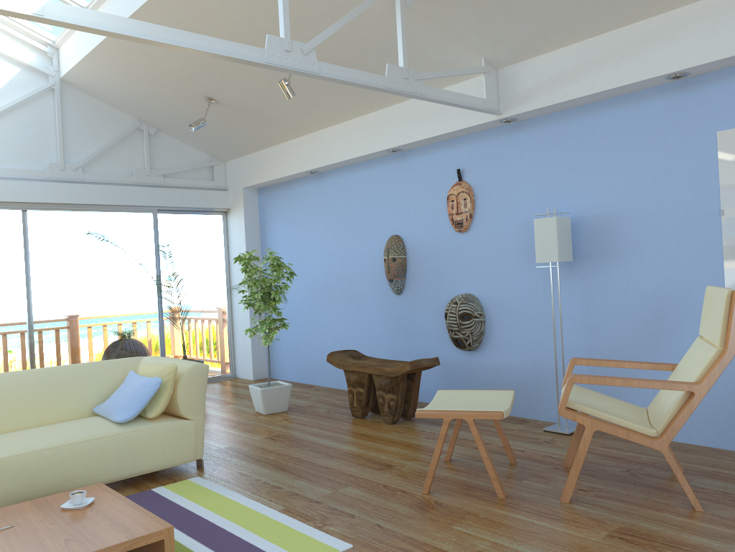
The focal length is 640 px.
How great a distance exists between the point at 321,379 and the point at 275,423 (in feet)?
5.36

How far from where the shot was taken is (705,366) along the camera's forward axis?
114 inches

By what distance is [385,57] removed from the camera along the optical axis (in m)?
4.73

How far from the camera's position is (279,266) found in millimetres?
5564

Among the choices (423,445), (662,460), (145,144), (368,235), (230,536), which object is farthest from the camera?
(145,144)

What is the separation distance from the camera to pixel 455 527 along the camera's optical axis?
2807 millimetres

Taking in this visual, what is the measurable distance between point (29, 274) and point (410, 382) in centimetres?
388

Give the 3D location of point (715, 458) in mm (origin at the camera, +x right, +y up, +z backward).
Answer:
(1945, -1022, -3561)

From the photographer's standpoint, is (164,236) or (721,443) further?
(164,236)

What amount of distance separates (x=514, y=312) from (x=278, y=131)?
3080 millimetres

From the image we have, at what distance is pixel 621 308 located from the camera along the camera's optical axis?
4159 millimetres

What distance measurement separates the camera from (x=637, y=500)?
3010 mm

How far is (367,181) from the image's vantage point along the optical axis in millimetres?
5974

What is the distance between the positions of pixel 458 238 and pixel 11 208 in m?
4.21

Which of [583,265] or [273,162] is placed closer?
[583,265]

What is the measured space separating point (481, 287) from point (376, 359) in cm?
104

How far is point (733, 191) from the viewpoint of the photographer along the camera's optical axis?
363cm

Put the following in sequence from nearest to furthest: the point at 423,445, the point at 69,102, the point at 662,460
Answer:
1. the point at 662,460
2. the point at 423,445
3. the point at 69,102

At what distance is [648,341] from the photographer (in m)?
4.04

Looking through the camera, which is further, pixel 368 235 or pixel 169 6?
pixel 368 235

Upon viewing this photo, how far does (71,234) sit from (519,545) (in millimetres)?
5432

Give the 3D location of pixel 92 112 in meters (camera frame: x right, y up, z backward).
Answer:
(-2.84, 1.69, -6.59)

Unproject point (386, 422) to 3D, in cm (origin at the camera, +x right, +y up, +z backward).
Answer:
(14, -110, -481)
